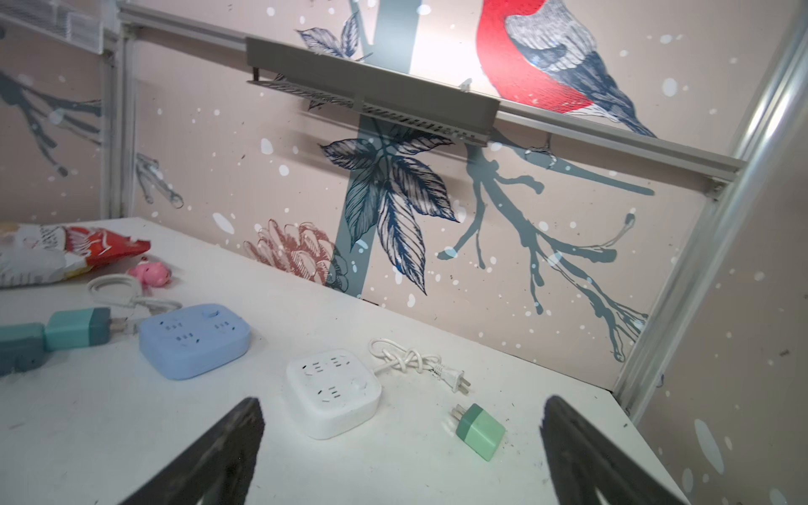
Q: so where's the loose green plug relative to the camera? x, y, z please, in m, axes x right, y down, z forward.
A: (0.092, 0.201, 0.332)
